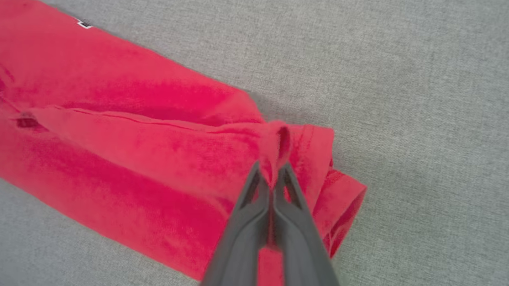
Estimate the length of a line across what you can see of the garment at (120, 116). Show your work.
Real size ≈ 13.0 cm
Endpoints: (71, 217), (152, 52)
Size in the image = √((152 − 71)² + (217 − 52)²) = 184 px
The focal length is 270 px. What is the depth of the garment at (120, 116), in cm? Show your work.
Distance = focal length × real size / size in the image = 270 × 13.0 / 184 = 19.1 cm
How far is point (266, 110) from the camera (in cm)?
19.2
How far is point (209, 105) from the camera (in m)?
0.18
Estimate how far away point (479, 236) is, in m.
0.16
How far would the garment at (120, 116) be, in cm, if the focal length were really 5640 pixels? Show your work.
Distance = focal length × real size / size in the image = 5640 × 13.0 / 184 = 398.5 cm
